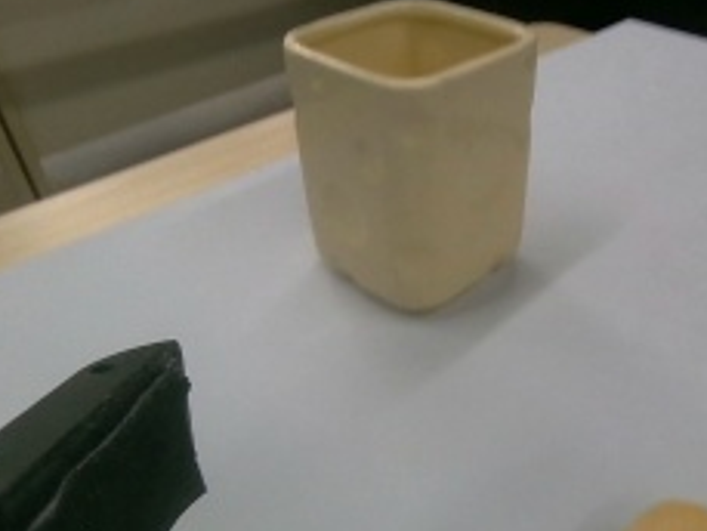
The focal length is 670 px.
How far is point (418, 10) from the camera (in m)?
0.295
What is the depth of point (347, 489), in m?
0.232
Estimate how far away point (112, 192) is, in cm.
42.9
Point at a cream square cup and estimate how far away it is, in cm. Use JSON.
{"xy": [368, 97], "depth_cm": 23.5}
